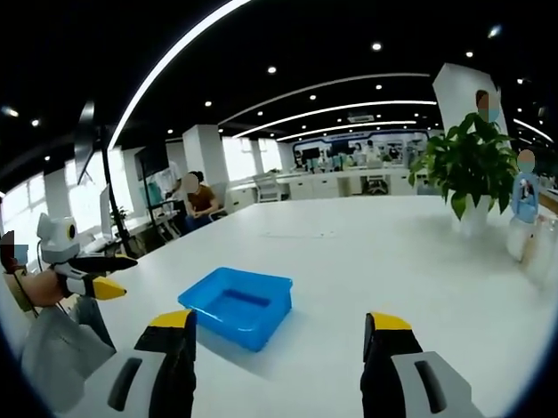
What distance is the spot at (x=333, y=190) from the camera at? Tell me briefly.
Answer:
Close to 266 centimeters.
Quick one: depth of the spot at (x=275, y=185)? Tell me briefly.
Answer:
Close to 311 centimeters.
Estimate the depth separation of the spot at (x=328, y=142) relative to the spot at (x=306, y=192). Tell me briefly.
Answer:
251 centimeters more distance.
